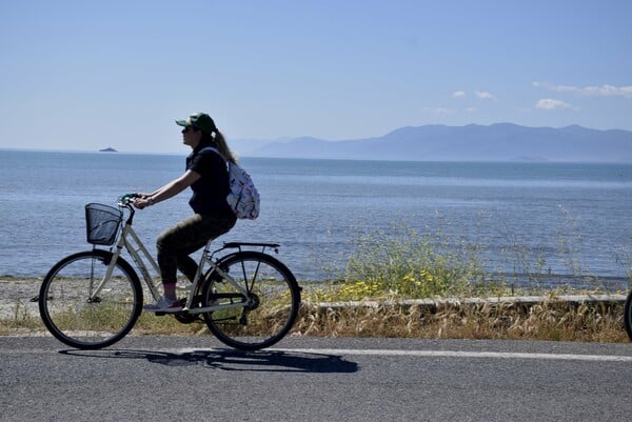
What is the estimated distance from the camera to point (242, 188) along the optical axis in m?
7.09

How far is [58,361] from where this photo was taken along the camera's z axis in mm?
6492

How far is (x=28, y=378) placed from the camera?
19.5 feet

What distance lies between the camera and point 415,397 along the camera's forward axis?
18.4 ft

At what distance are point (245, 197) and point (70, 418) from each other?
2.57 meters

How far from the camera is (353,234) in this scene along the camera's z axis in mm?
33531

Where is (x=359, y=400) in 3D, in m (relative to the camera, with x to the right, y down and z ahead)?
(0.28, 1.21, 5.53)

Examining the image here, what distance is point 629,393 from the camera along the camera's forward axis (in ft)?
19.0

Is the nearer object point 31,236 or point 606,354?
point 606,354

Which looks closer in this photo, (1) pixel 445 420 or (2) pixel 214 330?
(1) pixel 445 420

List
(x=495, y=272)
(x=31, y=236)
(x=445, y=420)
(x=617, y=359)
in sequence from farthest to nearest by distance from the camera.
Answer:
(x=31, y=236), (x=495, y=272), (x=617, y=359), (x=445, y=420)

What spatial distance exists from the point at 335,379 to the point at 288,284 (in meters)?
1.40

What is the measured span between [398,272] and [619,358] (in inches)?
168

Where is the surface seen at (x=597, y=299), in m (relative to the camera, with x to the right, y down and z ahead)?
(2.69, 0.84, 8.23)

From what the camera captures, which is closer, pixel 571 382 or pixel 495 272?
pixel 571 382

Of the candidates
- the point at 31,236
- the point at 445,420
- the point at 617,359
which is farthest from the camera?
the point at 31,236

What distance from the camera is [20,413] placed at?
5.15 metres

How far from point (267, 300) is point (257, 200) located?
1233 mm

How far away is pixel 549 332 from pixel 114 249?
3946 mm

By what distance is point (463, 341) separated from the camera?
738cm

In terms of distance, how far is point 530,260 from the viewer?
2520 cm

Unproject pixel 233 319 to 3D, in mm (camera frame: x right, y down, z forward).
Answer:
(-709, 930, 7398)

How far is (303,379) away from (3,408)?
1997 millimetres
